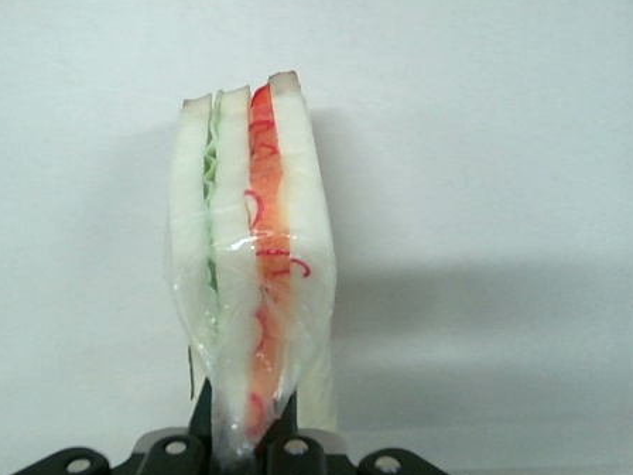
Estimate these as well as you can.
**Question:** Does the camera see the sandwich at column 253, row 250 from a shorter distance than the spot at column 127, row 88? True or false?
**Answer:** True

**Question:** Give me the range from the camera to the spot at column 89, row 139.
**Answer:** Looks like 24.7 cm.

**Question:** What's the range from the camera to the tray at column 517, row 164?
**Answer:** About 25.4 cm from the camera.

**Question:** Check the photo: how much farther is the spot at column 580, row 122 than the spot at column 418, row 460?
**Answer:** Approximately 13.9 cm.

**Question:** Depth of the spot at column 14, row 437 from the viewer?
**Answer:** Roughly 26.3 cm from the viewpoint.

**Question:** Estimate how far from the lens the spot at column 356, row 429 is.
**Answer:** The camera is 26.7 cm from the spot at column 356, row 429.

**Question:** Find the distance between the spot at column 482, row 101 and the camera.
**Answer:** I'd say 25.0 cm.

